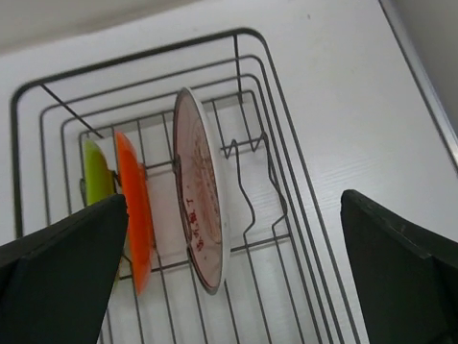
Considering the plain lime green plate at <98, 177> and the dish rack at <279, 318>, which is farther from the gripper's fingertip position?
dish rack

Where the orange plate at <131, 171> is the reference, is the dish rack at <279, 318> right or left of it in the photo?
right

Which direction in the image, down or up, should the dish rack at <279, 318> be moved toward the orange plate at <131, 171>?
up

